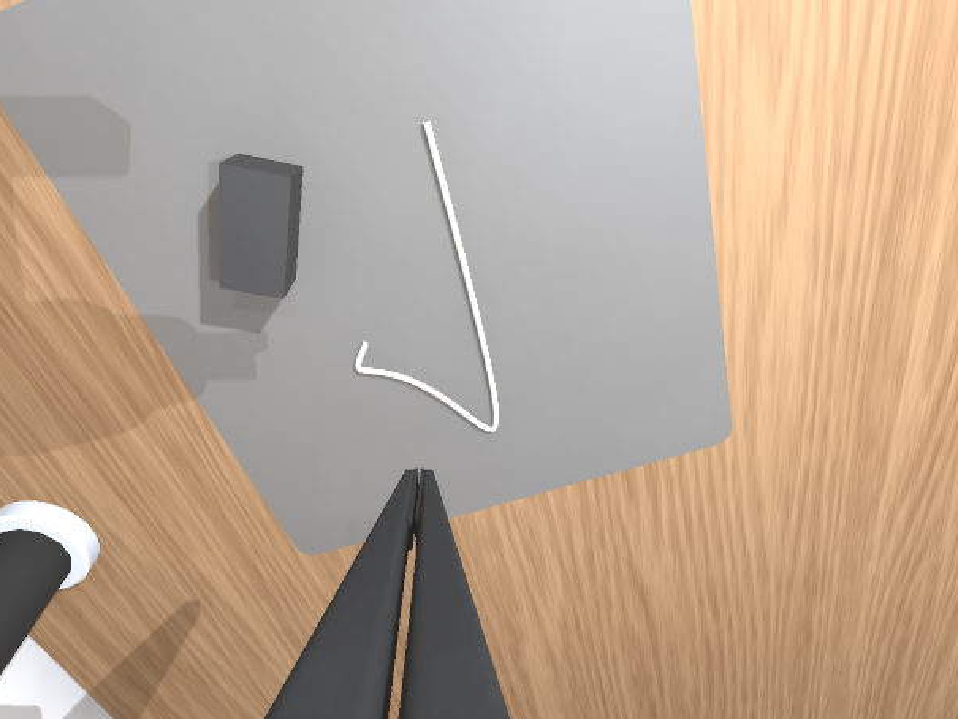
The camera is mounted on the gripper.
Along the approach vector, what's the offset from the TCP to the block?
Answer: 7.2 in
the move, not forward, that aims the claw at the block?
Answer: 4.1 in to the left; 2.4 in up
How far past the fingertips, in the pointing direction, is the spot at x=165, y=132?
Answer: 8.3 in
